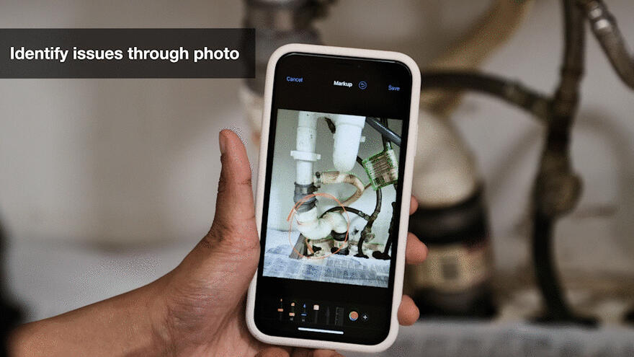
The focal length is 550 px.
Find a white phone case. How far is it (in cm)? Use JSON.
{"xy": [404, 197], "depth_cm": 27.7}
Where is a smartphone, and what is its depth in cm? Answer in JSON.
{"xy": [333, 197], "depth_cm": 27.9}
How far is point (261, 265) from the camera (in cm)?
27.9
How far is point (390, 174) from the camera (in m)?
0.279
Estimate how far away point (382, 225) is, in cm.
28.1
